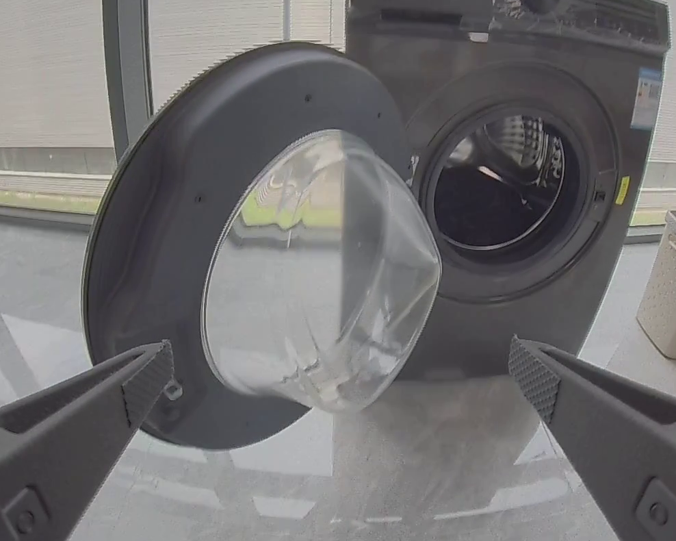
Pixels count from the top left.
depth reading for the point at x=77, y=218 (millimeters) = 1327
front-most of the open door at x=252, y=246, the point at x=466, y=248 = open door at x=252, y=246
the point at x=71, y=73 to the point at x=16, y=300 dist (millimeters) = 857
